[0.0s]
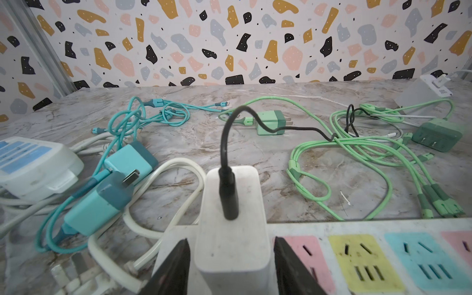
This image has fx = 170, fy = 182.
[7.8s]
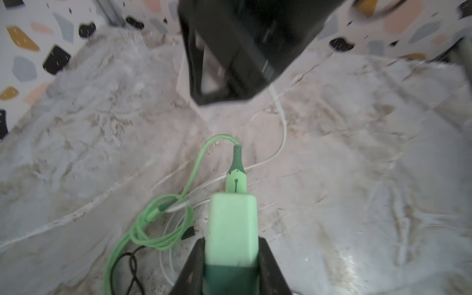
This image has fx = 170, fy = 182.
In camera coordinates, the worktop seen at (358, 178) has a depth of 8.3 in.
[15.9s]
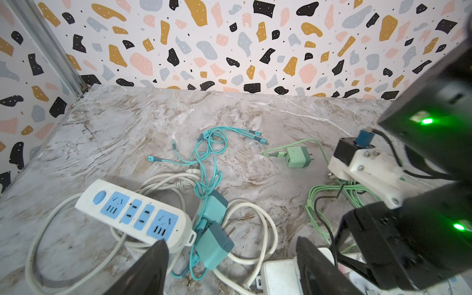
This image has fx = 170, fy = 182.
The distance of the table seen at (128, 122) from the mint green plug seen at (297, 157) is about 16.3 in.
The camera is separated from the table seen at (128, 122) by 16.2 in.
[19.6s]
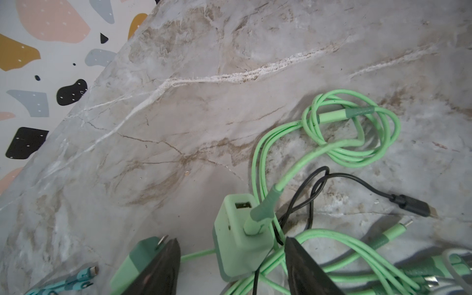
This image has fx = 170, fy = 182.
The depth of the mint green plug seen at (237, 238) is 3.8 in.
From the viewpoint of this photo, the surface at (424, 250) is 4.6 in away.
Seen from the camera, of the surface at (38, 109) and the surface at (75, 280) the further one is the surface at (38, 109).
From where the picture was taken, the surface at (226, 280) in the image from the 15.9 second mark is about 9.0 in away.
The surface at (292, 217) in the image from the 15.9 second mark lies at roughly 12.1 in from the camera.
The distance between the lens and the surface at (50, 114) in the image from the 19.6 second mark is 10.1 in.
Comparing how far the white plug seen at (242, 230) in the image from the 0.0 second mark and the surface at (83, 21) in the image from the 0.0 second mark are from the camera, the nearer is the white plug seen at (242, 230) in the image from the 0.0 second mark.
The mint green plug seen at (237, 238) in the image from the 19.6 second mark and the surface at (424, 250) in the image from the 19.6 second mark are 5.3 in apart.
